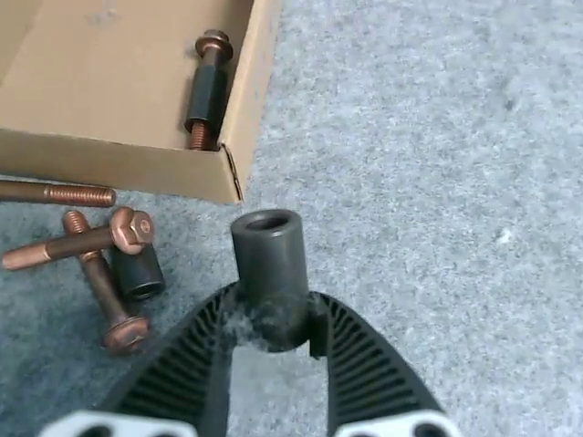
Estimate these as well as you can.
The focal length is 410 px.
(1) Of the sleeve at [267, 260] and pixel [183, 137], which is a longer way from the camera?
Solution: Pixel [183, 137].
